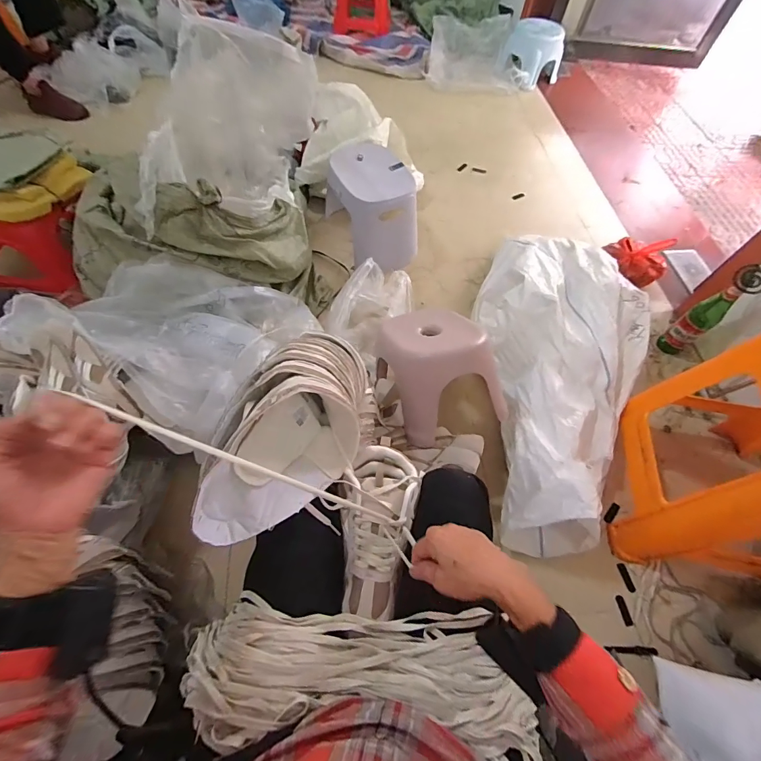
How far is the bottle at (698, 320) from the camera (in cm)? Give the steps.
Endpoints: (659, 350), (738, 290)
Real size ≈ 27.8 cm
Apparent size = √((738 − 659)² + (350 − 290)²) = 99 px
Focal length ≈ 380 px
Distance = focal length × real size / apparent size = 380 × 27.8 / 99 = 106.7 cm
